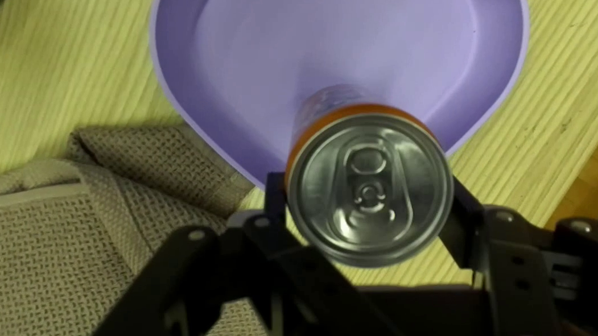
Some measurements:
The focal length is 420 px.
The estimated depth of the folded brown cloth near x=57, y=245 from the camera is 252 millimetres.
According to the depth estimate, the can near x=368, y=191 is 146 millimetres from the camera.
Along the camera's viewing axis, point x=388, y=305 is 95 millimetres out.
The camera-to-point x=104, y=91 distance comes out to 254 millimetres.
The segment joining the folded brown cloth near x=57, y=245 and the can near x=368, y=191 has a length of 206 millimetres.
